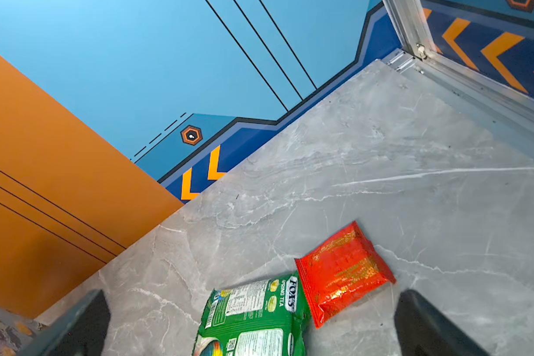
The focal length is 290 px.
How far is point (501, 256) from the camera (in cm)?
27.4
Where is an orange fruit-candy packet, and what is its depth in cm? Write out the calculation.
Position in the image: (343, 269)
Edges: (305, 293), (375, 251)
Size in the image = √((375 - 305)² + (293 - 251)²) = 82 px
Physical size ≈ 9.6 cm
Depth = focal length × physical size / size in the image = 290 × 9.6 / 82 = 34.0 cm
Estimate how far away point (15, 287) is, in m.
0.770
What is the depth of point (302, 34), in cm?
55.8
